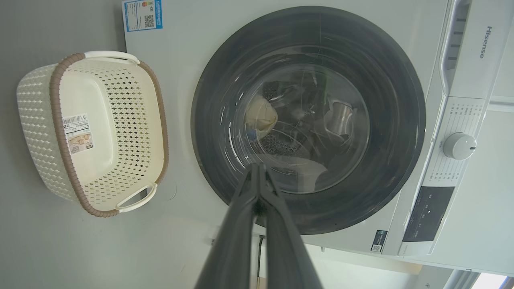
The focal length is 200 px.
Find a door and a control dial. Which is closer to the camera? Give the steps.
Door: pixel (224, 80), depth ~ 42.6 cm
Control dial: pixel (458, 145), depth ~ 35.6 cm
Comparison: 35.6 < 42.6
Closer to the camera: control dial
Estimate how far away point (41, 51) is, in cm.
34.0
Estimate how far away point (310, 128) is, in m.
0.477
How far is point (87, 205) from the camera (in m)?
0.316
